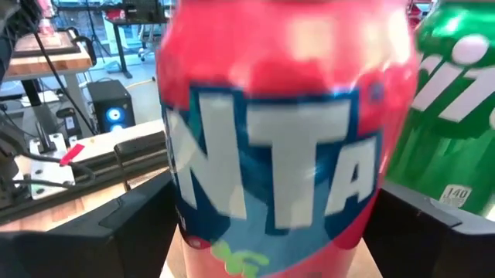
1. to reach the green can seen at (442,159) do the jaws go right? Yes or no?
yes
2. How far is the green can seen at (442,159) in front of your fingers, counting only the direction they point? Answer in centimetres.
1.4 cm
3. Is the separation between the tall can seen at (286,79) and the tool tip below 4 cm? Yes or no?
no
